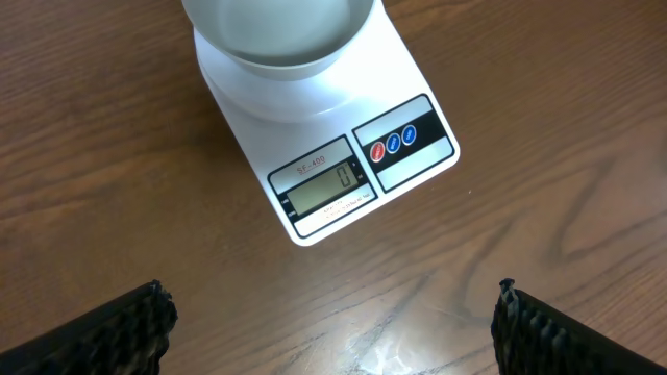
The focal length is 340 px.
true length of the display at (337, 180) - 51 millimeters
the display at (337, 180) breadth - 19 millimeters
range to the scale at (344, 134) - 258 millimeters
